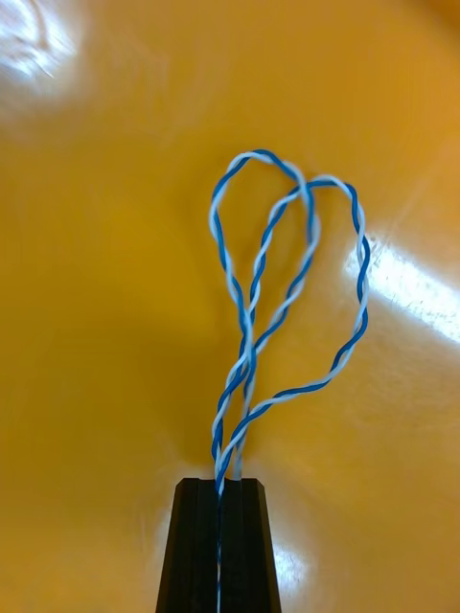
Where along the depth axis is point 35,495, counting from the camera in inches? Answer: 4.5 inches
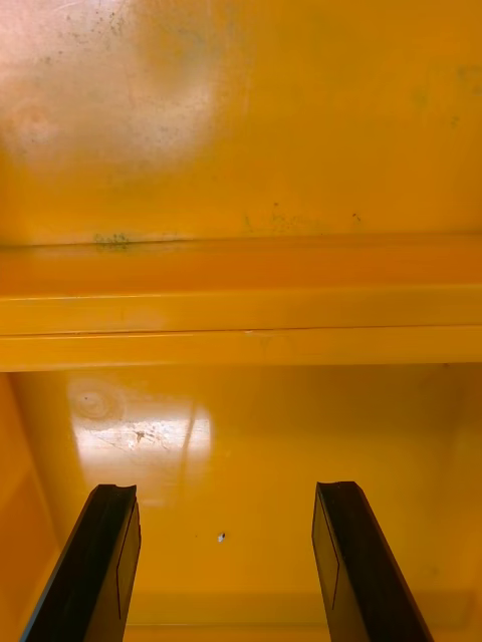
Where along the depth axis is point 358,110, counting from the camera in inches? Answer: 6.8 inches
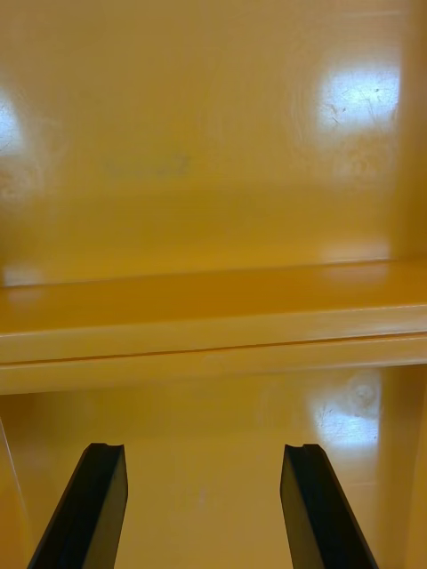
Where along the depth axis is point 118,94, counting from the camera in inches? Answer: 7.4 inches
